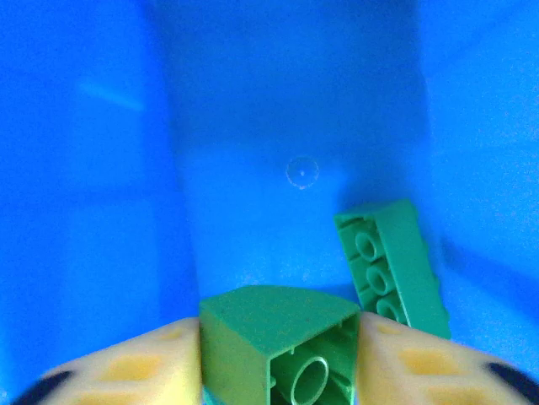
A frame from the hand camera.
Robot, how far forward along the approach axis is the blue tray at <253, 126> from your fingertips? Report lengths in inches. Moving straight along its axis, the tool tip reaches the level of the blue tray at <253, 126> after 4 inches.
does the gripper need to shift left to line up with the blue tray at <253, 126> yes
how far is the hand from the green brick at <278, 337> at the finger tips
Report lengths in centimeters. Measured at the fingertips, my distance to the green brick at <278, 337> is 2 centimeters.
